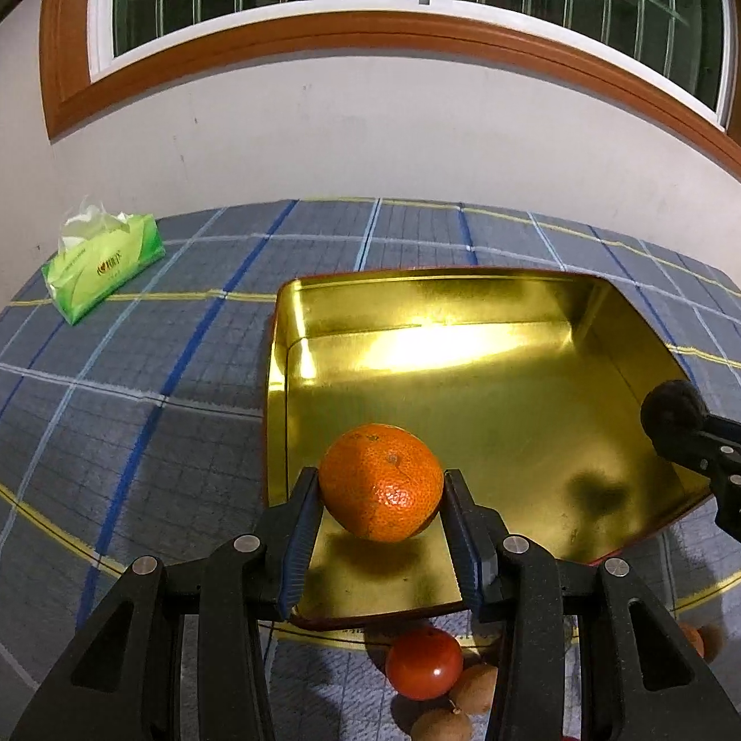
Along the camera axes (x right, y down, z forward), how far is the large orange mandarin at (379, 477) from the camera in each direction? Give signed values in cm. (0.0, 2.7, 10.0)
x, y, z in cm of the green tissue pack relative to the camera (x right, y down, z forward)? (-27.3, -13.3, 24.7)
